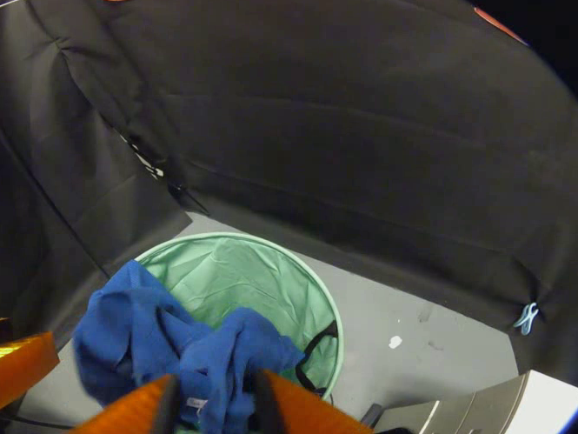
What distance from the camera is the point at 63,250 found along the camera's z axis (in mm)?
709

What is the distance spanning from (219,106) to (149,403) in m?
0.75

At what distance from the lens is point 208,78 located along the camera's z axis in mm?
626

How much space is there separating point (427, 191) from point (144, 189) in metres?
0.89

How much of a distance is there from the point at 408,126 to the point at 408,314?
58.5 cm

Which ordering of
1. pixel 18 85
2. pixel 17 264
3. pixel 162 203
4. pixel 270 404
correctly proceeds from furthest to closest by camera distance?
pixel 162 203 → pixel 17 264 → pixel 18 85 → pixel 270 404

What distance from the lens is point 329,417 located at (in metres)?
0.09

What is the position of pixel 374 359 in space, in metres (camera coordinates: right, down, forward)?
(0.259, 0.411, 0.642)

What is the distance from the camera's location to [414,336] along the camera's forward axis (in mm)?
695

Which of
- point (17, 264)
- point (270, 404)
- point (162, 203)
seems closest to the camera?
point (270, 404)

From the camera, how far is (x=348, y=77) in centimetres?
52.8

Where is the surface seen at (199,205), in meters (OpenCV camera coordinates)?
(-0.335, -0.053, 1.016)

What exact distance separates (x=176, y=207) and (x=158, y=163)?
0.21 m

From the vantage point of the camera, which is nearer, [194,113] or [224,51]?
[224,51]

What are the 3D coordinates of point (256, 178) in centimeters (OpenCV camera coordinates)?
(-9.2, -13.0, 82.7)

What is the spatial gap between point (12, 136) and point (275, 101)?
777mm

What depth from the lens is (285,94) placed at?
608 mm

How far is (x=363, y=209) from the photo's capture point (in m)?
0.76

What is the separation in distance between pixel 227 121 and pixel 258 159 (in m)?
0.15

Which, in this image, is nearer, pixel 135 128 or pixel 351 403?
pixel 351 403

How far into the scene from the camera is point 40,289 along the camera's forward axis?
25.75 inches

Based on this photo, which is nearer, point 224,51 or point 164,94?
point 224,51

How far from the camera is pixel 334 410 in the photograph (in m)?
0.09
